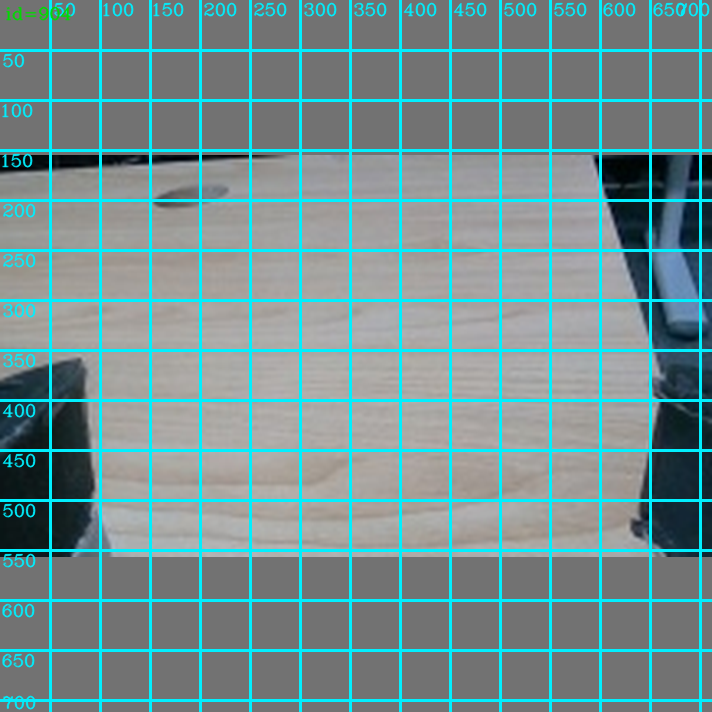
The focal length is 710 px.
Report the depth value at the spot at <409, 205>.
40.8 centimeters
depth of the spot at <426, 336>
27.5 centimeters
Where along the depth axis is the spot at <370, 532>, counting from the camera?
18.7 centimeters
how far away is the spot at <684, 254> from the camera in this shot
183.5 centimeters
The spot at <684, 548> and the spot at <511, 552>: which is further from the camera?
The spot at <511, 552>
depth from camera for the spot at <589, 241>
34.2 centimeters
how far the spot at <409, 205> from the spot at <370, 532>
25.9 centimeters
